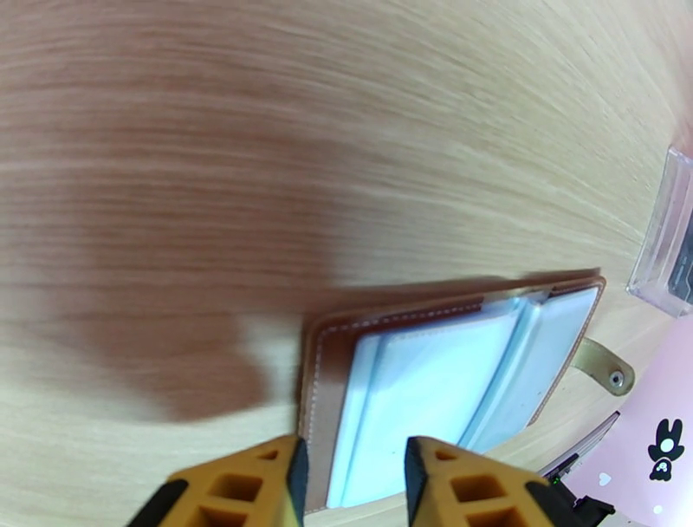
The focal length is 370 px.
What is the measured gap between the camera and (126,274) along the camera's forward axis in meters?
0.07

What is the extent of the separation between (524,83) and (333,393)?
10.4 centimetres

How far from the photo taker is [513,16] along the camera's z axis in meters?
0.07

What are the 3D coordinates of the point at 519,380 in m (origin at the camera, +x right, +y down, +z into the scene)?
(0.071, 0.046, 0.136)

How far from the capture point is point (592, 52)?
8.9 cm

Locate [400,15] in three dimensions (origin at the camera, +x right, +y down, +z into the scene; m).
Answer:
(0.011, -0.055, 0.063)

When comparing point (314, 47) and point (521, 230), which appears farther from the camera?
point (521, 230)

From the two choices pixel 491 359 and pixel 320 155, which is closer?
pixel 320 155

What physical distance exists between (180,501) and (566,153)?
0.15 meters

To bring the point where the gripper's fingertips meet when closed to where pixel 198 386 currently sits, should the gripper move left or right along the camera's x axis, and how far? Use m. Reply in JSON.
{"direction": "left", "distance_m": 0.042}

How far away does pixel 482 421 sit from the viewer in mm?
140

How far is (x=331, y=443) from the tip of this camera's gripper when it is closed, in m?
0.02

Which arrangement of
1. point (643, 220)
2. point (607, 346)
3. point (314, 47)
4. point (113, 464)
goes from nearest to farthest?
point (314, 47) → point (113, 464) → point (643, 220) → point (607, 346)

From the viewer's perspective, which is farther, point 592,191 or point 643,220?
point 643,220

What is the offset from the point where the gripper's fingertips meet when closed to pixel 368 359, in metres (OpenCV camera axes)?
(0.003, -0.025, 0.005)

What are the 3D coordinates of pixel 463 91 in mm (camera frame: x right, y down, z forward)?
(28, -44, 79)

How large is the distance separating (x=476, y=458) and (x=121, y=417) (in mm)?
95

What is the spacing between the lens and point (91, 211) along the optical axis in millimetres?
57

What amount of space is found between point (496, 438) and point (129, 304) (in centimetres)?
17.2

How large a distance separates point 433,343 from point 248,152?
72 mm

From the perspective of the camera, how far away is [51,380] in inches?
2.62

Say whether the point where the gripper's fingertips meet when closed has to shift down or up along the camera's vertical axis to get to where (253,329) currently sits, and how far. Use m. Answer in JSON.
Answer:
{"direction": "up", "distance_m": 0.034}

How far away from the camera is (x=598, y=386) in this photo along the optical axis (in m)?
0.28

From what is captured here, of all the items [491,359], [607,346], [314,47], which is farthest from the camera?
[607,346]

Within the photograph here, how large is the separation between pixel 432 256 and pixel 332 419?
56mm

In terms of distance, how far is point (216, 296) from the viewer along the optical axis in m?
0.08

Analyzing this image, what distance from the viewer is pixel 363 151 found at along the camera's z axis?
0.251 feet
